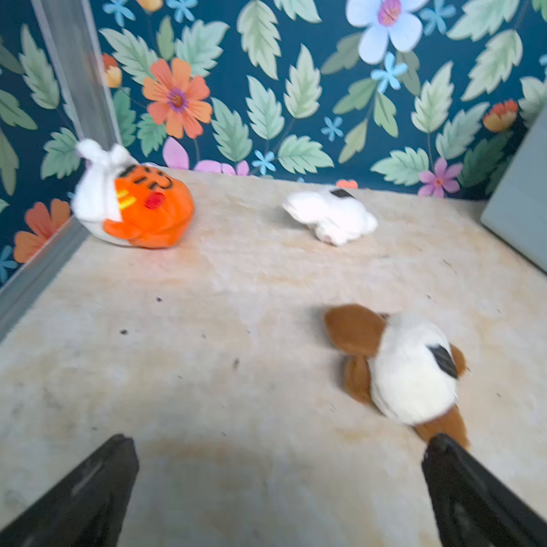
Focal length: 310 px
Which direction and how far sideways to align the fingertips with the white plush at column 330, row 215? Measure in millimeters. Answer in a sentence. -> Lining my fingers up with the white plush at column 330, row 215 takes a sideways move of 41 millimeters to the right.
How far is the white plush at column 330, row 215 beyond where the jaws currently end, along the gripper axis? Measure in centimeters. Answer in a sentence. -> The axial distance from the jaws to the white plush at column 330, row 215 is 22.9 centimeters.
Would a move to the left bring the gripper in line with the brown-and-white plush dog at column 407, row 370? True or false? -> False
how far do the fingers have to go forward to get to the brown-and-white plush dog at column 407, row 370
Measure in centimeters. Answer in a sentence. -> The forward offset of the brown-and-white plush dog at column 407, row 370 from the gripper's fingertips along the gripper's axis is 7.4 centimeters.
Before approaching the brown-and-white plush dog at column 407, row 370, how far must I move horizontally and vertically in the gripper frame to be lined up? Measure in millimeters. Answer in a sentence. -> To line the gripper up with the brown-and-white plush dog at column 407, row 370 in its own frame, it should move 70 millimeters to the right and 40 millimeters down.
